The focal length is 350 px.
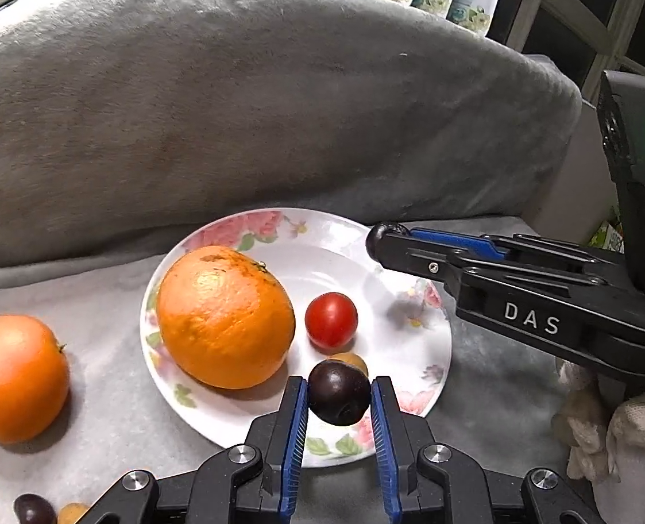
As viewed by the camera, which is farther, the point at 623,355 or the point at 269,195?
the point at 269,195

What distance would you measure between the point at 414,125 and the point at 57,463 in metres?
0.33

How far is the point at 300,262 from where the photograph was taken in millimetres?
248

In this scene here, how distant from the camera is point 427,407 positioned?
158mm

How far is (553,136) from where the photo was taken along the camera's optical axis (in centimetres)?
31.9

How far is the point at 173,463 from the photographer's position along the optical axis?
142mm

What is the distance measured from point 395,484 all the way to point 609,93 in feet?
0.53

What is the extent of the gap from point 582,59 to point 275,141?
6.068ft

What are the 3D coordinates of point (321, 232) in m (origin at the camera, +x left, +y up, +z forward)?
(0.001, 0.021, 0.255)

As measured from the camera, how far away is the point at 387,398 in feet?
0.33

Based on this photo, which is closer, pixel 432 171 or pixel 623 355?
pixel 623 355

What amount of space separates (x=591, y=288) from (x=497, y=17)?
1386 millimetres

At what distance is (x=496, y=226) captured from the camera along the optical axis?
36.3cm

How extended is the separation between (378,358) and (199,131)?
17.3 centimetres

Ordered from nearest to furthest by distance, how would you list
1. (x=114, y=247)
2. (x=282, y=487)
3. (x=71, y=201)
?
(x=282, y=487)
(x=71, y=201)
(x=114, y=247)

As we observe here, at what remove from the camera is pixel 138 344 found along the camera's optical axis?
0.611ft

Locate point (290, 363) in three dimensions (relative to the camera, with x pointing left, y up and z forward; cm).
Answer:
(1.9, -5.8, 19.6)

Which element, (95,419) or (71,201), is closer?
(95,419)

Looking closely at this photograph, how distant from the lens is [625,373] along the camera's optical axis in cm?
7.8

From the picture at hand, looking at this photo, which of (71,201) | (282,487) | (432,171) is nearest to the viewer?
(282,487)

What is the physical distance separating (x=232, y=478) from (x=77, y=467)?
5.19 inches

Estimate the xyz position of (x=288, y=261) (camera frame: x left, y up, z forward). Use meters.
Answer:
(0.024, 0.000, 0.246)

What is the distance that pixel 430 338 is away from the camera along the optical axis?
0.652 ft
